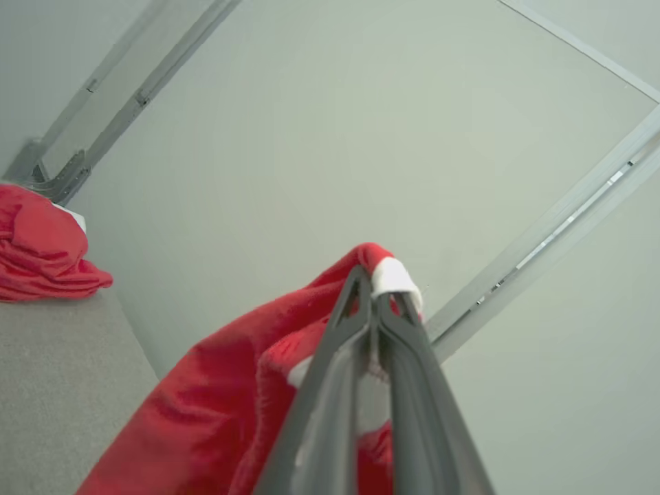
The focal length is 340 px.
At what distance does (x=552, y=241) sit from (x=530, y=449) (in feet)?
1.136

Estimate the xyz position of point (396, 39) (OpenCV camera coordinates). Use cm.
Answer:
(14.2, -44.7, 70.5)

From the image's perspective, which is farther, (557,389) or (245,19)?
(245,19)

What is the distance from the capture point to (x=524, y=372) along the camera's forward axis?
53.1 centimetres

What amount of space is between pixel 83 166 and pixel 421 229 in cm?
95.4

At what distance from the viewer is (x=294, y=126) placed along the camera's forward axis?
0.764 metres

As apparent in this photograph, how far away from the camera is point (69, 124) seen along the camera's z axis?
919 millimetres

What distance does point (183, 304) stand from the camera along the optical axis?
796 mm

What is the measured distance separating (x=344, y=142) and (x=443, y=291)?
36.7 centimetres

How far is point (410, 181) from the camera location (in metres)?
0.644

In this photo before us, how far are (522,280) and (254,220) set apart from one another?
0.552m

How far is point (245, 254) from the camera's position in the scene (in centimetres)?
75.6

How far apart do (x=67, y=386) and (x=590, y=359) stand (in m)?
0.698

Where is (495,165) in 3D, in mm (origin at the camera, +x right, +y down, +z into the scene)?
(303, -151, 589)

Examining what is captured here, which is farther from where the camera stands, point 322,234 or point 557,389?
point 322,234

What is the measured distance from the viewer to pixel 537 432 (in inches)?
20.07

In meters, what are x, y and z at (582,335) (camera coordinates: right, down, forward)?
(0.412, 0.144, 0.507)

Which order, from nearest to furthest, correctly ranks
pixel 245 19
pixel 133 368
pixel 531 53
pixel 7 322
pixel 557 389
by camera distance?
pixel 7 322
pixel 133 368
pixel 557 389
pixel 531 53
pixel 245 19

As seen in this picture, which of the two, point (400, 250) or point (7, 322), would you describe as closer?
point (7, 322)

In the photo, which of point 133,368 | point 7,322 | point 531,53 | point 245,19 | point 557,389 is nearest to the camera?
point 7,322

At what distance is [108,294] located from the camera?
491 millimetres

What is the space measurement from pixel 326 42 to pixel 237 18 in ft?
0.940

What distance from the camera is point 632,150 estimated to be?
513 millimetres
